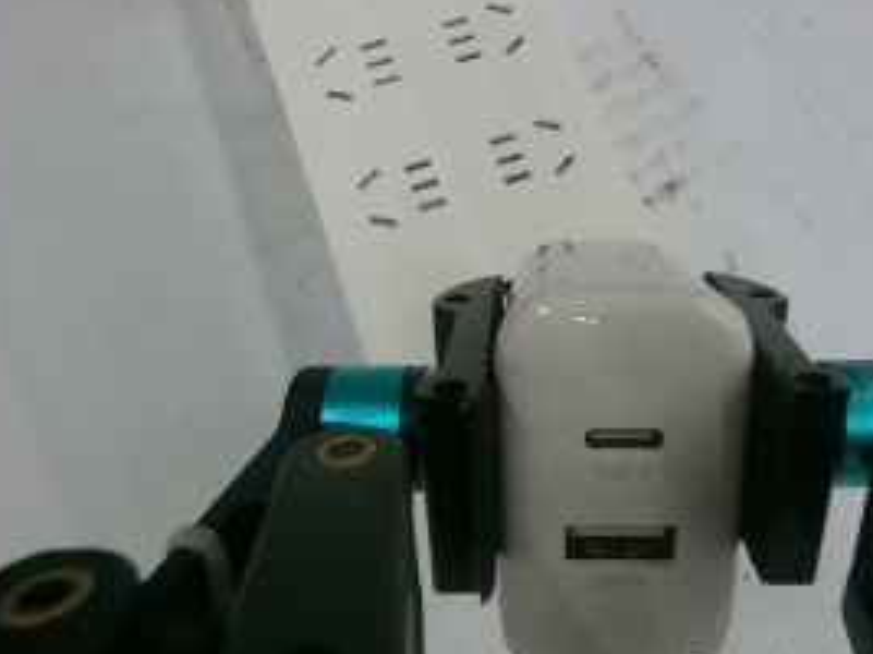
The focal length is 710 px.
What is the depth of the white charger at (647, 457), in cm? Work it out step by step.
Physical size ≈ 3.3 cm
Opposite edges: (501, 457), (743, 457)
Size in the image = 743 − 501 = 242 px
Depth = focal length × physical size ÷ size in the image = 710 × 3.3 ÷ 242 = 9.7 cm
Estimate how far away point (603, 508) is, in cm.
9.8
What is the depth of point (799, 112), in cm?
24.4
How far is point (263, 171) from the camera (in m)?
0.227
